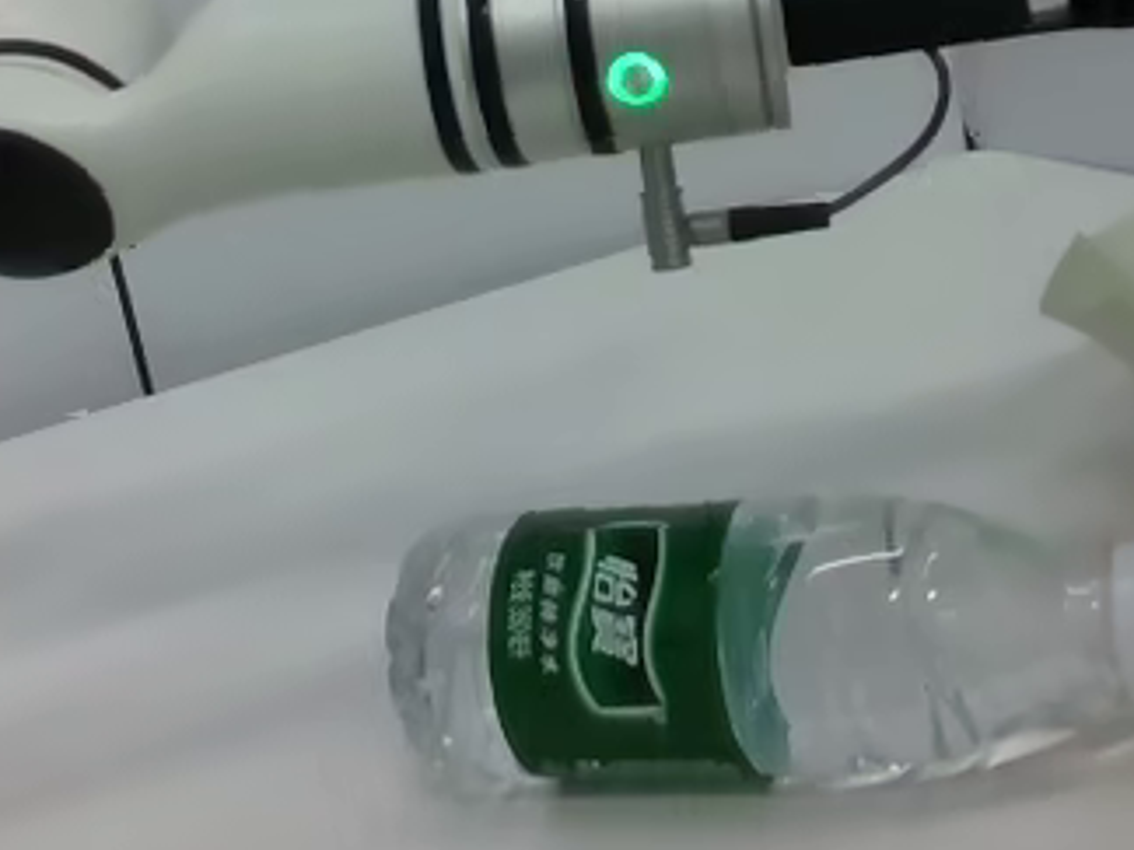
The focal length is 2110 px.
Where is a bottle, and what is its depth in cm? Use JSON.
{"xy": [764, 641], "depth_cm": 43.9}
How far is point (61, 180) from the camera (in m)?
0.495
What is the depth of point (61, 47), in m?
0.510
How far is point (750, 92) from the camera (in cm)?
46.9
